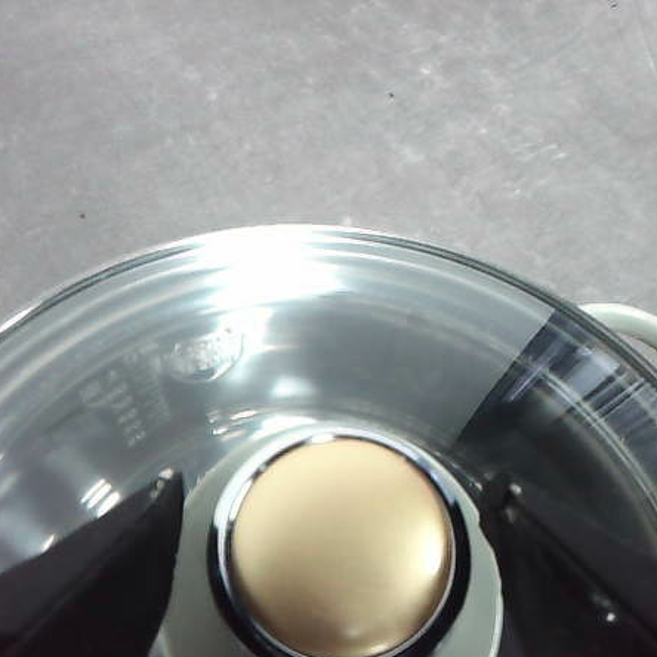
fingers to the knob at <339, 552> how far Around 1.9 centimetres.
